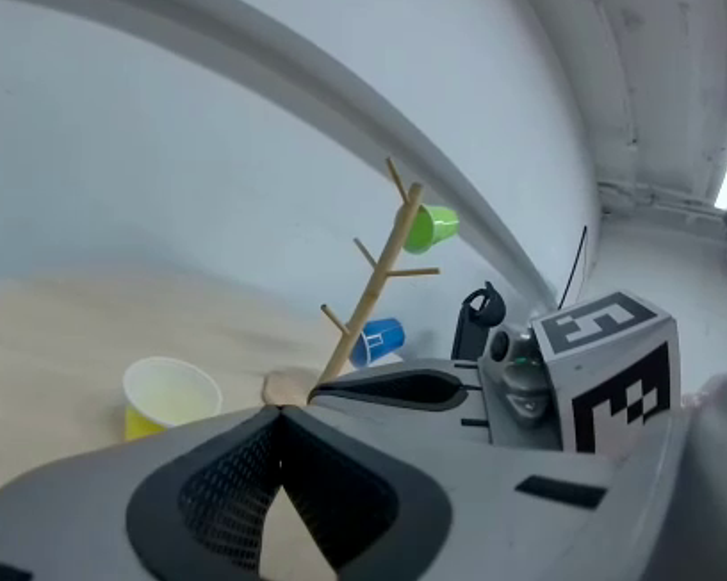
Question: I want to know how far the surface at (40, 314) is from the camera.
Answer: ~181 mm

Question: The yellow cup at pixel (166, 398) and the surface at (408, 116): which of them is farther from the lens?
Answer: The surface at (408, 116)

Question: What distance separates the surface at (489, 378) from the yellow cup at pixel (166, 398)?
Answer: ~230 mm

Question: From where the camera sits, does the surface at (298, 93) lie nearer than the surface at (191, 40)? Write 1 for yes and 0 for no.
Answer: 0

Question: distance from camera to the surface at (175, 451)?
Answer: ~59 mm

Question: Quick one: the surface at (489, 378) or the surface at (102, 275), which is farther out from the camera?
Answer: The surface at (102, 275)

Question: How far do you reckon the surface at (175, 451) is from the surface at (298, 93)?
Answer: ~979 mm

Question: Kindly provide the distance between the surface at (408, 116) and the surface at (191, 40).
Answer: ~742 mm

